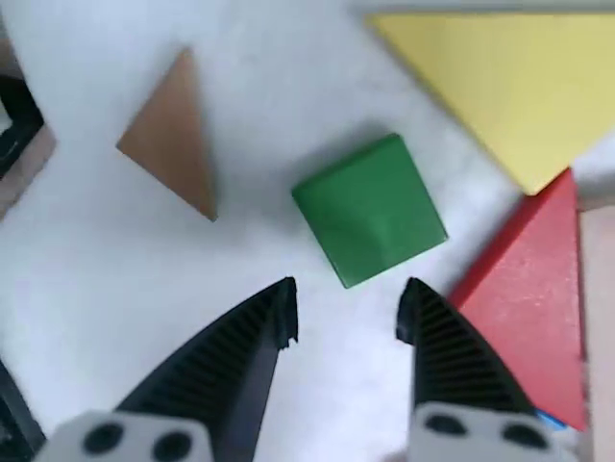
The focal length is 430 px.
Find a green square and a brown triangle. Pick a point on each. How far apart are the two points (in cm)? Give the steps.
Green square: pixel (370, 211), depth ≈ 12.8 cm
Brown triangle: pixel (174, 135), depth ≈ 11.9 cm
Difference in the image plane ≈ 5.9 cm
Depth difference = 12.8 - 11.9 = 0.9 cm
Straight-line distance = √(difference in the image plane² + depth difference²) = √(5.9² + 0.9²) = 6.0 cm
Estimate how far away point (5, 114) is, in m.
0.116
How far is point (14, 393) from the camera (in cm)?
14.7
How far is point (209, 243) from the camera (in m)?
0.136
